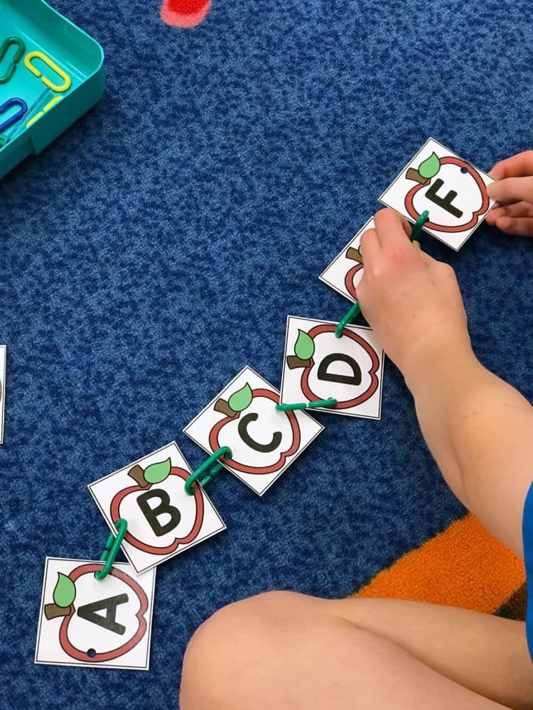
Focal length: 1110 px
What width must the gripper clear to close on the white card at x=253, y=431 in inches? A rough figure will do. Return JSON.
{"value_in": 3}
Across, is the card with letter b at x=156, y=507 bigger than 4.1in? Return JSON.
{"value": false}
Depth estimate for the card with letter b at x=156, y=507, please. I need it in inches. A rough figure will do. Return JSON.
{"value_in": 28}
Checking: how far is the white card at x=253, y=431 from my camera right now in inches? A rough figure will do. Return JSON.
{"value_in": 29}
